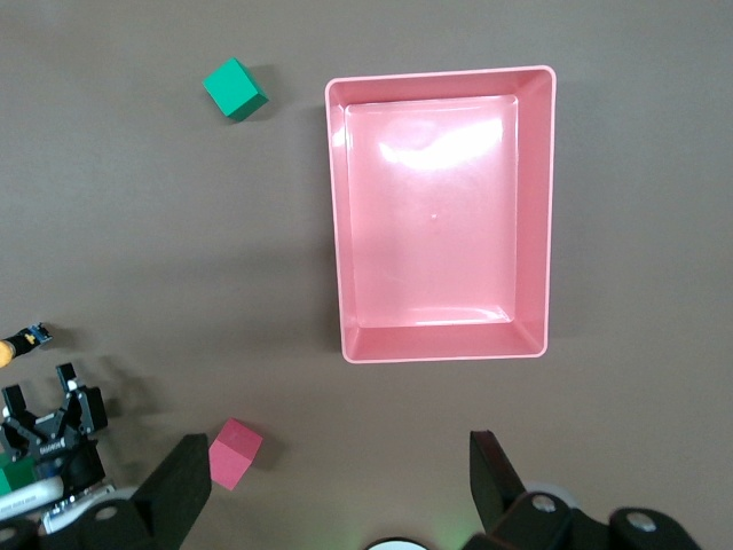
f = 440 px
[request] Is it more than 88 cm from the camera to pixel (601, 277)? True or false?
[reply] False
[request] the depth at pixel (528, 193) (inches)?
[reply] 21.1 in
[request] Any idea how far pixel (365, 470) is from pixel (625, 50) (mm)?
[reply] 667 mm
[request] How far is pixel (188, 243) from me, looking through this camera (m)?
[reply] 0.608 m
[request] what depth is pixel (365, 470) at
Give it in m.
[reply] 0.676 m
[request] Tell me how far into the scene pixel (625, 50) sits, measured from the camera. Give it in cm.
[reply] 52.9 cm
